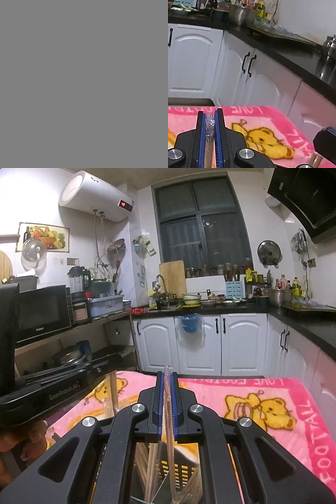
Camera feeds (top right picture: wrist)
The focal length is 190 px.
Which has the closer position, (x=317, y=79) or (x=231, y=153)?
(x=231, y=153)

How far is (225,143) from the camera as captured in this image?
0.287 ft

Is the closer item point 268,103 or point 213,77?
point 268,103

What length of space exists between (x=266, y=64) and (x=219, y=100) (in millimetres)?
617

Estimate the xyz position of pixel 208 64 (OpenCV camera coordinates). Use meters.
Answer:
(-0.325, -0.148, 1.402)

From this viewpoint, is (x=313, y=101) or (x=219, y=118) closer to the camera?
(x=219, y=118)

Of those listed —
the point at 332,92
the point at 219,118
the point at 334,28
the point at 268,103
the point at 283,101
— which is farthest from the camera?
the point at 334,28

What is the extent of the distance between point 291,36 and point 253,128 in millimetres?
724

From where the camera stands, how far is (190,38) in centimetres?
124.4

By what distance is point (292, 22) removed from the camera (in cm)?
151.1

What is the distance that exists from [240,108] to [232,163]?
57.4 centimetres

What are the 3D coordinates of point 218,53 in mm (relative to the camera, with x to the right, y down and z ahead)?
(-248, -228, 1397)

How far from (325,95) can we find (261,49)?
16.96 inches

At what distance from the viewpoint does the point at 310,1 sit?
134.0 centimetres

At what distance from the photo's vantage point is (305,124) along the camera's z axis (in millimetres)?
680

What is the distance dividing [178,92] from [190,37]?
44.9cm

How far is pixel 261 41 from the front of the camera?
0.963m

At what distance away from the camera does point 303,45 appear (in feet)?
3.783

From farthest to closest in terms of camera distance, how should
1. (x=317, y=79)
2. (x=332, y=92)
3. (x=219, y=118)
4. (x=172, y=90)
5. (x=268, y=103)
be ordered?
1. (x=172, y=90)
2. (x=268, y=103)
3. (x=317, y=79)
4. (x=332, y=92)
5. (x=219, y=118)

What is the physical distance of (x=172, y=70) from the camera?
4.257 feet

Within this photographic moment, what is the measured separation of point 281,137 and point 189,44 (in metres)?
0.981

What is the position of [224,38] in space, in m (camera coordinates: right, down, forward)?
(-0.195, -0.330, 1.344)

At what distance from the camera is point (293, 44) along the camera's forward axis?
1.145 metres
